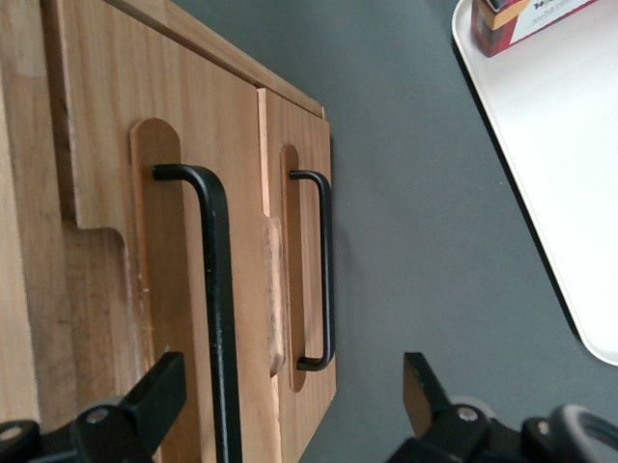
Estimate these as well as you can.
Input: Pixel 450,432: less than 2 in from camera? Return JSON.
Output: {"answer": false}
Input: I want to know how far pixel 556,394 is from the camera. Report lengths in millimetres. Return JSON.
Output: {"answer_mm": 371}
